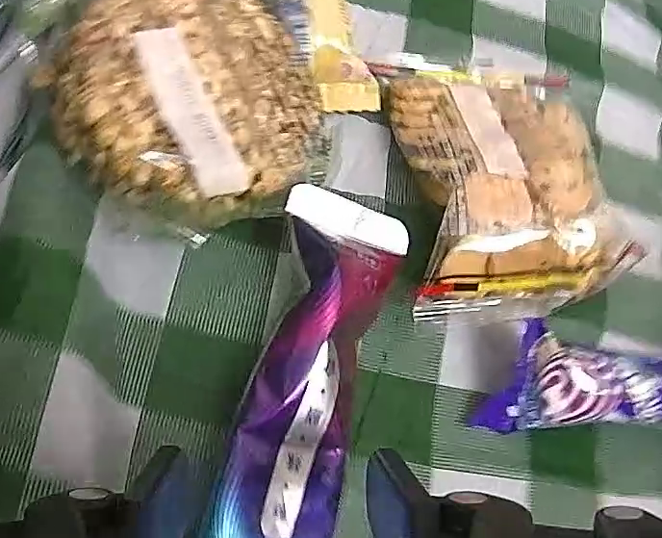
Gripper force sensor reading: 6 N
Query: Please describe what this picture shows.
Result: The picture shows several packaged snacks, including a round grainy item in clear wrapping, a clear packet of biscuits and shiny purple packages, on a green and white checked cloth, with dark gripper parts at the bottom edge.
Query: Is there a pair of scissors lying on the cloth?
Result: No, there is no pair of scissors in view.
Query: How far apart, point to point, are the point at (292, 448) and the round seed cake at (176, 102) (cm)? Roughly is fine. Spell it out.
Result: ten centimetres
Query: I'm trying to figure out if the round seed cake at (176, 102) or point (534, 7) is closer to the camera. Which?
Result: the round seed cake at (176, 102)
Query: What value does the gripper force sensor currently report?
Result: The gripper force sensor reports 6 N.
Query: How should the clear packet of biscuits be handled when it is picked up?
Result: Gently, to avoid crushing the contents.
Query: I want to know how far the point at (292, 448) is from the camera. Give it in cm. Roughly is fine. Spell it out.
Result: sixteen centimetres
